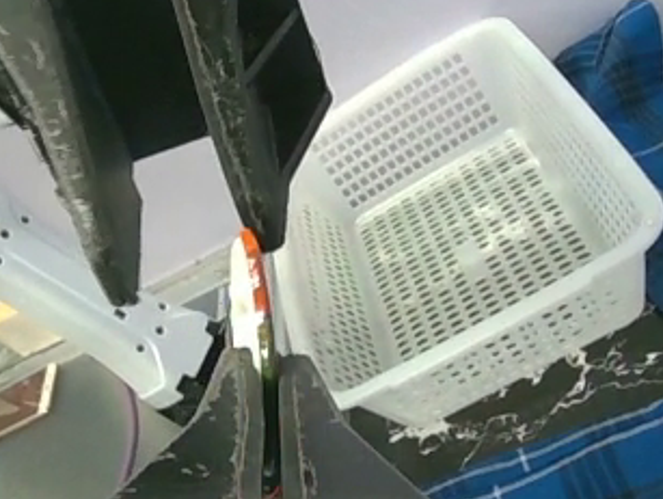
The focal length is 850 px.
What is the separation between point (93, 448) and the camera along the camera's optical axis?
835mm

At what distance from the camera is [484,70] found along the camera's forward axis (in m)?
0.783

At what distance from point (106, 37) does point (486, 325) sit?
14.99 inches

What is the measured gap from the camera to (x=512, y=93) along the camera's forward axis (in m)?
0.777

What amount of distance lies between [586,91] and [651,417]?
1.014ft

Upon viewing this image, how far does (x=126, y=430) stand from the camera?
826mm

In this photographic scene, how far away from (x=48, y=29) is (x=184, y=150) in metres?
0.699

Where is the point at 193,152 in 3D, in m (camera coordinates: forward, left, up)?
(0.864, 0.143, 0.100)

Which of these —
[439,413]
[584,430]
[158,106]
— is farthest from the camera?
[439,413]

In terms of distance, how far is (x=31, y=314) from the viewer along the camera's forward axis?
525 millimetres

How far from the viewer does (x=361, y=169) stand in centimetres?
83.3

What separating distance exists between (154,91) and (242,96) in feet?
0.132

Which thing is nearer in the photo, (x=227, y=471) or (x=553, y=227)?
(x=227, y=471)

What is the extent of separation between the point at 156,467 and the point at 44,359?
3.144ft

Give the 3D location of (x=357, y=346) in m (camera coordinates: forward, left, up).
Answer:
(0.687, -0.020, -0.078)

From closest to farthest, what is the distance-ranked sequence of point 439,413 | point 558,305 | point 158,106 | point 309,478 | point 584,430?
point 309,478
point 158,106
point 558,305
point 584,430
point 439,413

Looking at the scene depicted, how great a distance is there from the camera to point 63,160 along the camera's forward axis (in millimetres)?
162

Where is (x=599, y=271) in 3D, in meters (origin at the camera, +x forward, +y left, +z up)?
(0.515, -0.159, -0.013)

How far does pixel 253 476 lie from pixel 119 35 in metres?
0.142

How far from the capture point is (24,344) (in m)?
1.011

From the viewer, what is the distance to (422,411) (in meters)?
0.612

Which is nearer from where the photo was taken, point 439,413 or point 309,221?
point 439,413

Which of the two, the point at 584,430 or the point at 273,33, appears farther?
the point at 584,430
